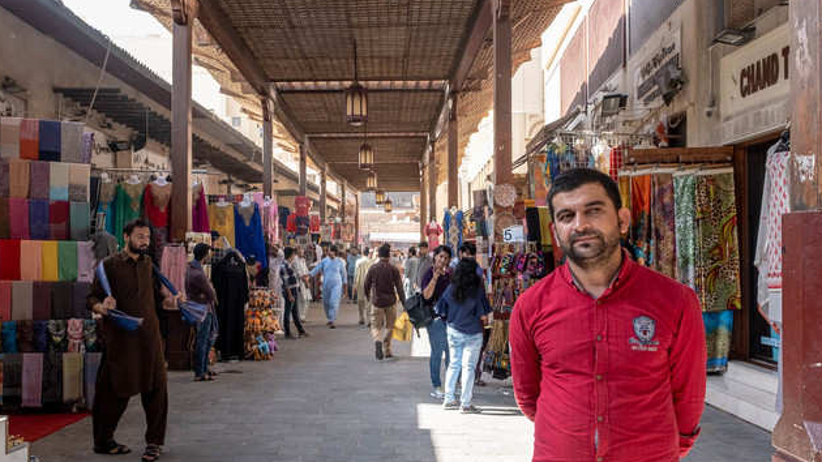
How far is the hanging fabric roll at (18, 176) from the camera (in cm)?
638.7
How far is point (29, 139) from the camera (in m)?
6.449
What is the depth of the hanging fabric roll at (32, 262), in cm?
637.9
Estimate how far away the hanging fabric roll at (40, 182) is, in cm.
644.5
